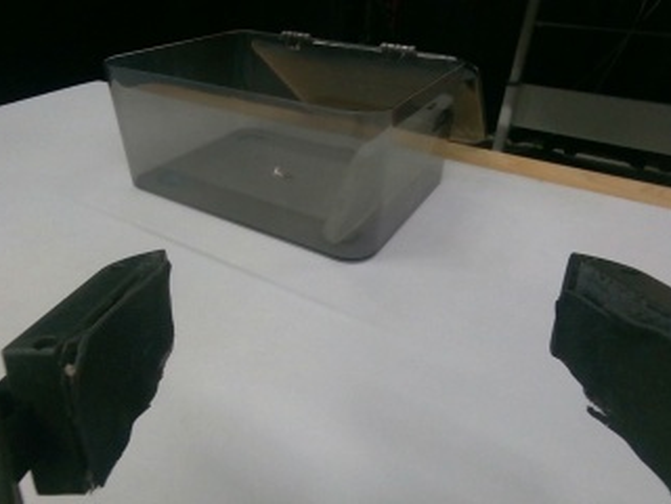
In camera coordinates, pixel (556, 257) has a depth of 0.310 m.
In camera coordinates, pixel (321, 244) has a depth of 0.296 m.
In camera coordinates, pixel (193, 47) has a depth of 0.399 m.
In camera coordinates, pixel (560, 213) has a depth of 0.360 m.
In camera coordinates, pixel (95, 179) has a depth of 0.385 m.
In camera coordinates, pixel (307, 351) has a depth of 0.232 m.
